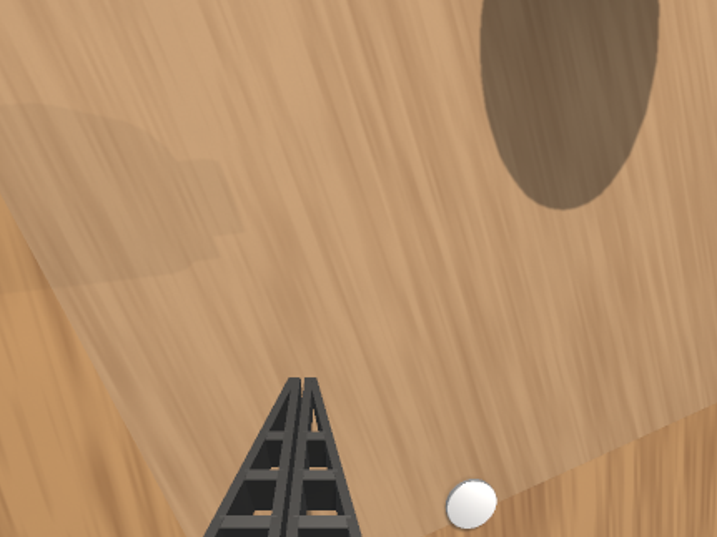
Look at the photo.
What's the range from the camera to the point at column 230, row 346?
About 14.0 centimetres.

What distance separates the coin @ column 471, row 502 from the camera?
About 16.4 centimetres.

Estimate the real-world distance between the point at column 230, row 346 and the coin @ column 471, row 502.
About 11.6 centimetres.

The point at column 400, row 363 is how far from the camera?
About 15.2 centimetres.

